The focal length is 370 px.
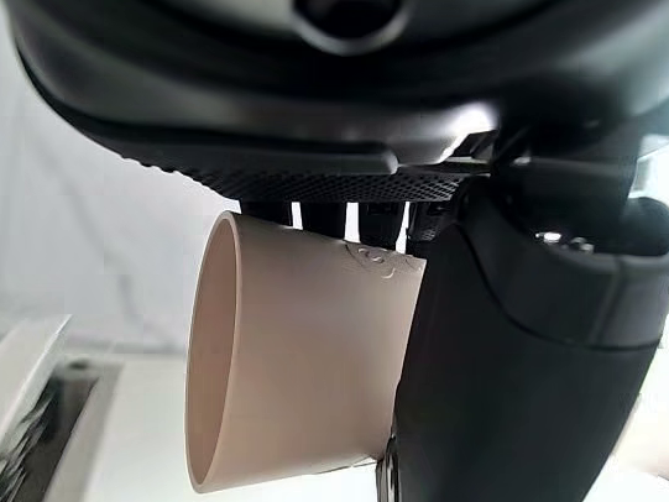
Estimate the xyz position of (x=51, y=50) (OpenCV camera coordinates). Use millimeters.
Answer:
(-36, -26, 52)

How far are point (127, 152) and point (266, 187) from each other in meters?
0.035

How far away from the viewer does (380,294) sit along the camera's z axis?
0.106 meters

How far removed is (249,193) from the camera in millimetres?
102

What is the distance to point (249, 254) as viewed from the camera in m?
0.097

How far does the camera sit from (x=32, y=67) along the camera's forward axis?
57 millimetres

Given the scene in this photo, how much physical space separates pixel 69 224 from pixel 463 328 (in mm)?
641

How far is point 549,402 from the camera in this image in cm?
5.8

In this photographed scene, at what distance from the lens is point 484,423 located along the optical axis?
0.063 meters

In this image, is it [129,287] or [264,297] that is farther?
[129,287]

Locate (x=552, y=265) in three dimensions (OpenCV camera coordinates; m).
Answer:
(0.032, 0.002, 0.053)

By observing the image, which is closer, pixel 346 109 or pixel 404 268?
pixel 346 109

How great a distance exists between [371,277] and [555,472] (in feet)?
0.202

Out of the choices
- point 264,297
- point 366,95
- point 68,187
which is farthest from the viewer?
point 68,187

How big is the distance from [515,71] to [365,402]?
0.081 m

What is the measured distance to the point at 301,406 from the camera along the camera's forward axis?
91mm

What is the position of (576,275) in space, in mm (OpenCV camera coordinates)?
(35, 3, 52)

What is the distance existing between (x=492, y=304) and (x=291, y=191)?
0.062 meters

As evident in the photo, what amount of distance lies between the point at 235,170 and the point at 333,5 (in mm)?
34

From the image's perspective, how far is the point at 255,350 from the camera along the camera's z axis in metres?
0.088

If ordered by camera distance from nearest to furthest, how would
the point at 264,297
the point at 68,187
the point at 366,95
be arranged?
the point at 366,95 < the point at 264,297 < the point at 68,187

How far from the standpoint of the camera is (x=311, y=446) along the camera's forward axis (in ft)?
0.303

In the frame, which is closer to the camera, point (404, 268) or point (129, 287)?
point (404, 268)
